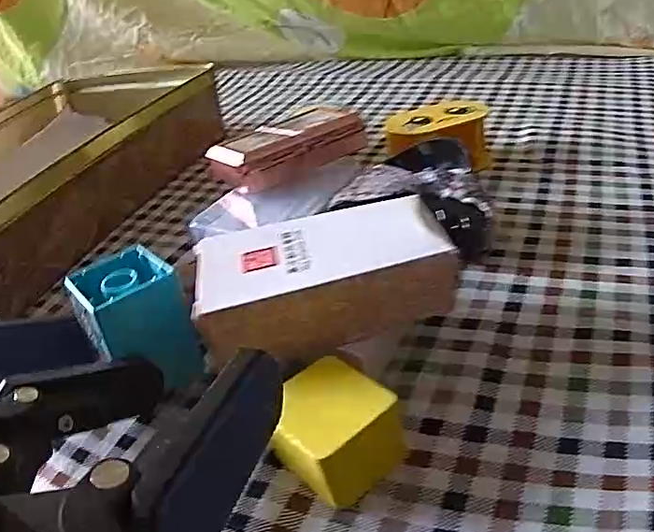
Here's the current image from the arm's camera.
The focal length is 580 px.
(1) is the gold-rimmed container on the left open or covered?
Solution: it's open at the top.
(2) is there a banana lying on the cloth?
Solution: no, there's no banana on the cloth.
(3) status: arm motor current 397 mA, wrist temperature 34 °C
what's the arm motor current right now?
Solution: the arm motor current is 397 mA.
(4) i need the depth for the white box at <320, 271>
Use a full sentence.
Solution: The white box at <320, 271> is at a depth of 0.165 m.
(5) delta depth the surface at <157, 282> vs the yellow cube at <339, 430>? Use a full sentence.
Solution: The depth gap between the yellow cube at <339, 430> and the farther surface at <157, 282> is 0.024 m.
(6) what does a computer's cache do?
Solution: it keeps often-used data close at hand so the computer can get to it faster.
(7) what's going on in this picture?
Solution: a dark gripper is reaching toward a pile of small boxes, blocks and other odds and ends on a checked cloth, with a gold-rimmed container off to the left.
